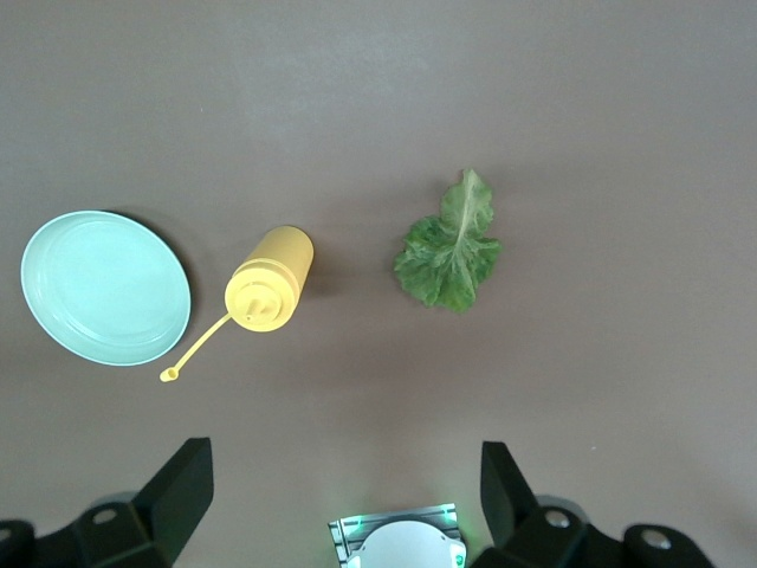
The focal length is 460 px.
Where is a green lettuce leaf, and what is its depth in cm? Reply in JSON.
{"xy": [452, 252], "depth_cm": 54.2}
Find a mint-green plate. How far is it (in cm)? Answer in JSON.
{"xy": [104, 286], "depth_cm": 56.2}
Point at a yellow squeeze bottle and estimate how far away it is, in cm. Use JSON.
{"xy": [271, 278], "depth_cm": 39.7}
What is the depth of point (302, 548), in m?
0.724
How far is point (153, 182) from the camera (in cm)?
52.6
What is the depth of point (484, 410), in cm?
63.8
